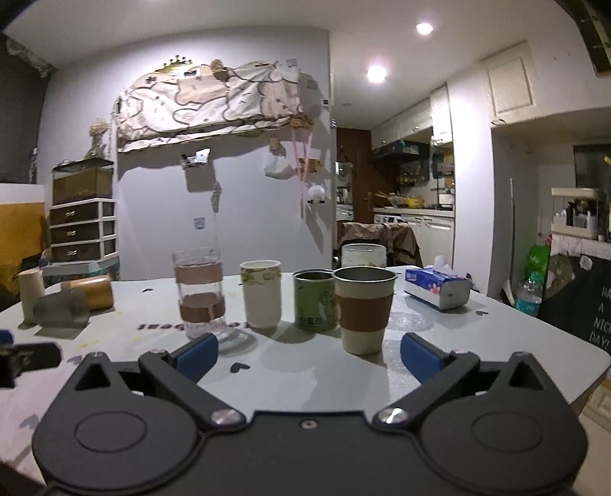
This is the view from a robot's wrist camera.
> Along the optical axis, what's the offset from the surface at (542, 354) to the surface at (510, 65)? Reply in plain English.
The gap is 757 mm.
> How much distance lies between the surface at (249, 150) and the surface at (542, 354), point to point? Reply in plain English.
Approximately 1349 mm.
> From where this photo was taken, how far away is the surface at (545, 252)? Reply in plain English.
1426 mm, roughly.
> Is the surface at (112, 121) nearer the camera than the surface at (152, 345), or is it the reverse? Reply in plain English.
Looks like the surface at (152, 345).
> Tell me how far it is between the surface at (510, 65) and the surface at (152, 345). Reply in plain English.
Close to 2030 mm.
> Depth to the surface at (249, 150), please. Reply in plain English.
About 1271 mm.
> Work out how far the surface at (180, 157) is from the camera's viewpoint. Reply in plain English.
Roughly 1206 mm.
